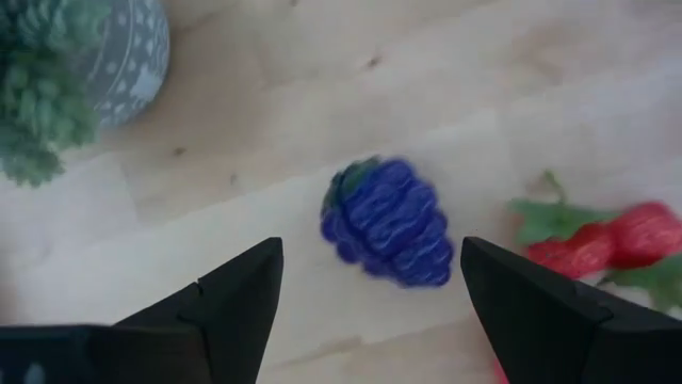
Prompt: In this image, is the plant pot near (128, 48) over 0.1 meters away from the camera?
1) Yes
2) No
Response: 1) Yes

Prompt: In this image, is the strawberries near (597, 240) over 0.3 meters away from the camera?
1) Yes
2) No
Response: 2) No

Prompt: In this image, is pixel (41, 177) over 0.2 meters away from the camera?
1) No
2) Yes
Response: 1) No

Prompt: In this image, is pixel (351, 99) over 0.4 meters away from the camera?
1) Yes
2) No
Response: 2) No

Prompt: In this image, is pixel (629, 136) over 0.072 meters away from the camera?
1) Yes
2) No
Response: 1) Yes

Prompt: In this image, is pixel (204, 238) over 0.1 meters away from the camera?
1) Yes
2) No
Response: 1) Yes

